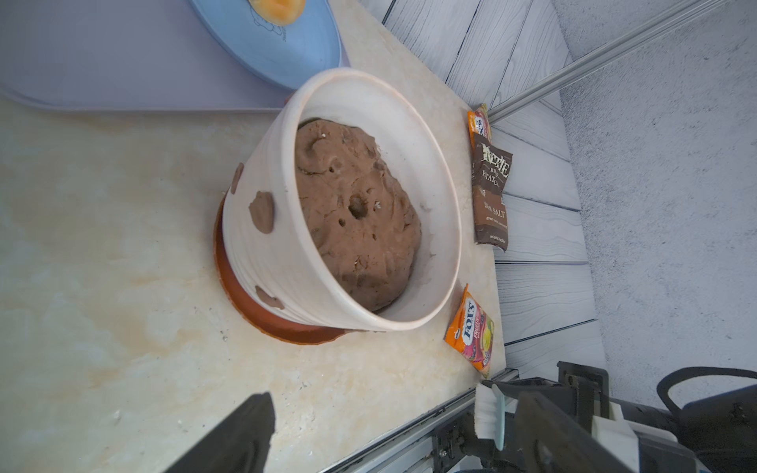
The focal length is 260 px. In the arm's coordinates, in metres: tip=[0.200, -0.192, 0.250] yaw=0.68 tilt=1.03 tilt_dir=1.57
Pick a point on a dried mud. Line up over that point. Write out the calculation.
Dried mud: pixel (262, 210)
Where the gripper would land: (205, 349)
Offset right in the image: about -0.016 m (measured in the arm's xy plane; from this camera angle, the point appears right of the landing spot)
Offset up in the image: about 0.089 m
Image right, in the arm's axes = (cos(yaw), sin(yaw)) = (cos(0.68), sin(0.68)) = (0.778, 0.629)
Image up, in the arm's axes = (-sin(yaw), cos(yaw)) = (-0.629, 0.778)
Move = offset right * image right + offset up * image up = -0.016 * (0.778, 0.629) + 0.089 * (-0.629, 0.778) = (-0.068, 0.059) m
Target = tip + move = (0.200, -0.192) + (-0.068, 0.059) = (0.132, -0.133) m
Length of the move = sqrt((-0.068)^2 + 0.059^2) = 0.090 m
Lined up before moving (within 0.02 m)? 0.090 >= 0.02, so no
